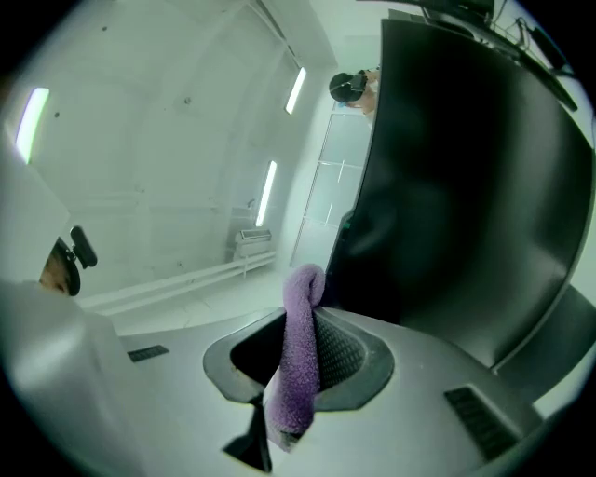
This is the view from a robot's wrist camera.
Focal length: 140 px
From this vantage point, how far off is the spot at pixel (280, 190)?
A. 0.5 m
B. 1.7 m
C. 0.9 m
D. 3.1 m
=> D.
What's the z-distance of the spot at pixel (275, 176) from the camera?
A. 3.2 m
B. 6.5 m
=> A.
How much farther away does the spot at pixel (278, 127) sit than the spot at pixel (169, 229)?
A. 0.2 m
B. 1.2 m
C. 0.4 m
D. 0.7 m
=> B.
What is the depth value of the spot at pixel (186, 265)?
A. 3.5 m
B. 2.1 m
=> B.
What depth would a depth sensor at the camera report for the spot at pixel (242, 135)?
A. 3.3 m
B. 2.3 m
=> B.
